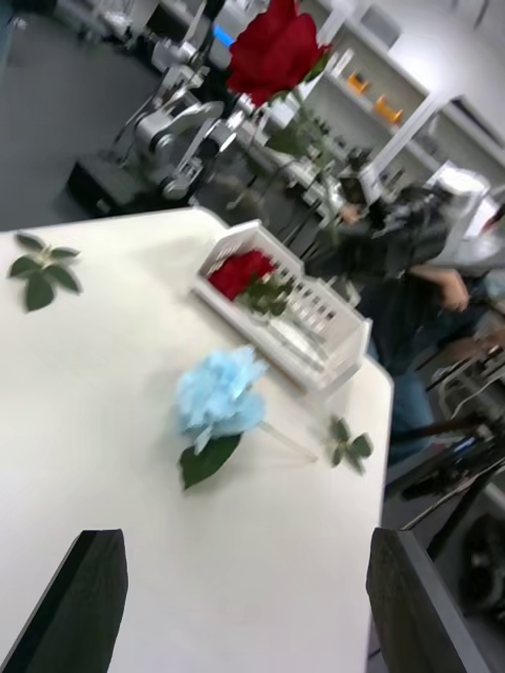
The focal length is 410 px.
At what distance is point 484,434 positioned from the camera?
4.064 feet

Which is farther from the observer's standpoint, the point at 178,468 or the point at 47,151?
the point at 47,151

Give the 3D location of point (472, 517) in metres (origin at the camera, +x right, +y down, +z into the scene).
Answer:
(1.347, 1.098, 2.471)

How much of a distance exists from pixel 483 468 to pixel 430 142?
4981 millimetres

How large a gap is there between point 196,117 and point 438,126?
13.490 ft

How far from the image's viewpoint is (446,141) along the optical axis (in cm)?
499.0

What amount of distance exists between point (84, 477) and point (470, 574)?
231.6 cm

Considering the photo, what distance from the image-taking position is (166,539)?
42.9 cm

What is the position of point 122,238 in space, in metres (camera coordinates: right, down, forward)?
(-0.244, -0.189, 0.789)

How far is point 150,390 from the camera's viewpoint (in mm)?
562

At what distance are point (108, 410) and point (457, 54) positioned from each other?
232.46 inches

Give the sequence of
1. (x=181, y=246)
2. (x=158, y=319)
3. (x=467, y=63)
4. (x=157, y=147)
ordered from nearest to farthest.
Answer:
1. (x=158, y=319)
2. (x=181, y=246)
3. (x=157, y=147)
4. (x=467, y=63)

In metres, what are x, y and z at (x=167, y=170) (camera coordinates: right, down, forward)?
(-0.464, -0.938, 2.319)

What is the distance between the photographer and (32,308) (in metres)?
0.530

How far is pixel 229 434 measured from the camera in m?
0.527

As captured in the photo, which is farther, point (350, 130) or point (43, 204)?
point (350, 130)

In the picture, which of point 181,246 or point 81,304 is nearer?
point 81,304

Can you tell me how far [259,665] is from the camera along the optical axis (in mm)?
398

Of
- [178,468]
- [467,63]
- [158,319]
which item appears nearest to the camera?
[178,468]

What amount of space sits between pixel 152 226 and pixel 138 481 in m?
0.599

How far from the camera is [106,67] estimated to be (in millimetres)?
4504

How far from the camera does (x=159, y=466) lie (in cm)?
48.7

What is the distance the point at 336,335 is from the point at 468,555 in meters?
1.928
